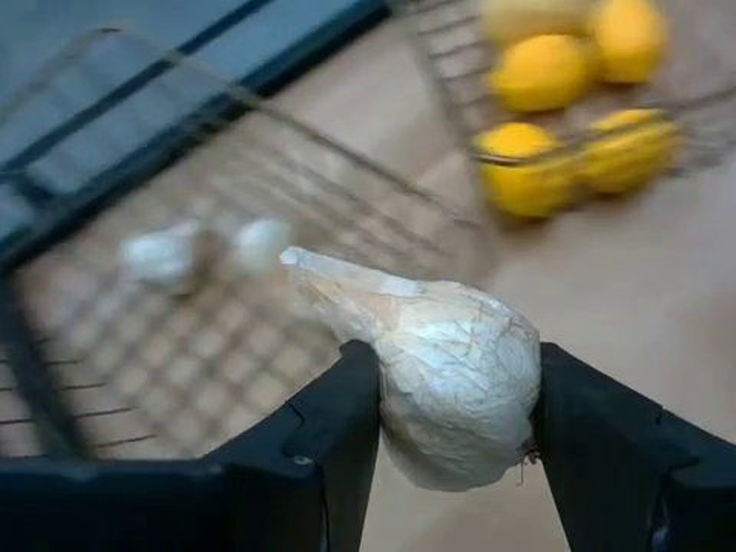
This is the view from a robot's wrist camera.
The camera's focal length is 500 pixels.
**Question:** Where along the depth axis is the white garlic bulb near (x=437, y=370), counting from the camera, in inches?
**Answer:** Around 3.6 in.

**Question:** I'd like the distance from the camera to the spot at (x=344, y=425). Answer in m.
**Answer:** Around 0.071 m.

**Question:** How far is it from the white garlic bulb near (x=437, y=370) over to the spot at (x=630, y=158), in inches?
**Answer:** Straight line: 11.2 in.

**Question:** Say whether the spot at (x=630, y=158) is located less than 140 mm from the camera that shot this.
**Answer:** No

